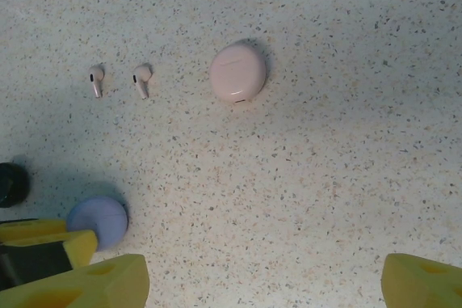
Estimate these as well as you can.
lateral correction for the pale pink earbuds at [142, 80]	Left
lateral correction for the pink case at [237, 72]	Left
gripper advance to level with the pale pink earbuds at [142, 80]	24 cm
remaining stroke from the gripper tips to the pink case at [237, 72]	19 cm
